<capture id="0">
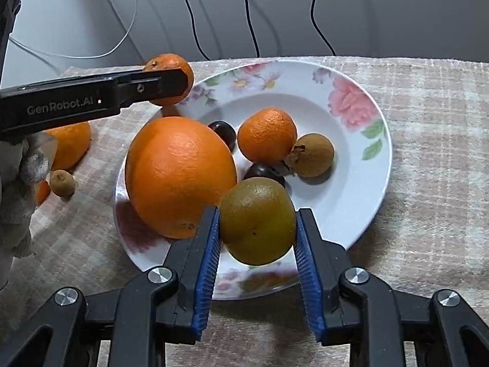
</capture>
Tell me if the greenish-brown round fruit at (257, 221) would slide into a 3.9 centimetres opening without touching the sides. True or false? True
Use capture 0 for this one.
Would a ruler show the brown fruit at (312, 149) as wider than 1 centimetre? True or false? True
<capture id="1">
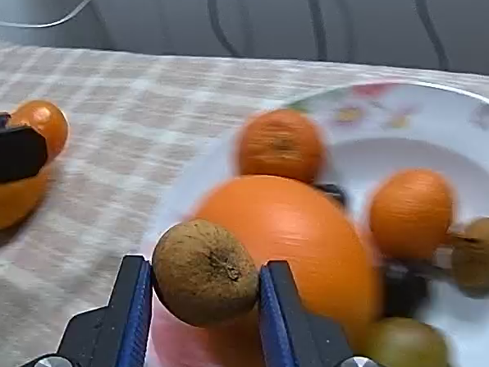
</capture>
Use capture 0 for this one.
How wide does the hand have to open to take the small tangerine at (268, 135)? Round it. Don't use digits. Four centimetres
